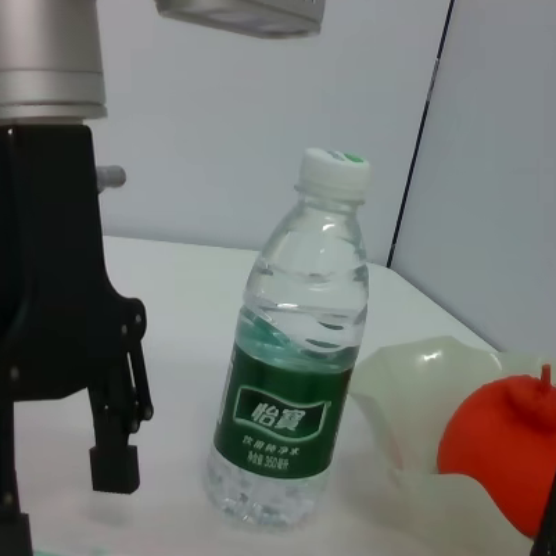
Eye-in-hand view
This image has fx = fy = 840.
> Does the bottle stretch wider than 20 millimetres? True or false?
true
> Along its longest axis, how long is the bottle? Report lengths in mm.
180 millimetres
